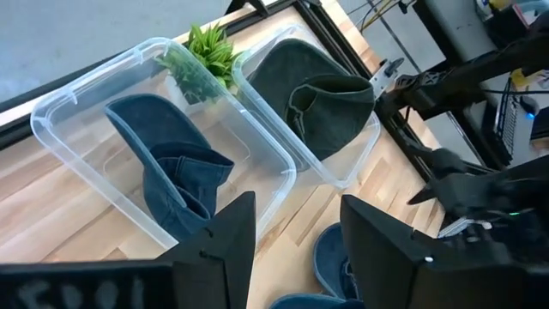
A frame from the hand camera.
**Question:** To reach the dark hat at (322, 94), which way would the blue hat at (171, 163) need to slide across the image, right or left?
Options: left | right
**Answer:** right

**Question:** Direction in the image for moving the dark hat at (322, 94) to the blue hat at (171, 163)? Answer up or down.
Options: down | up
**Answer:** down

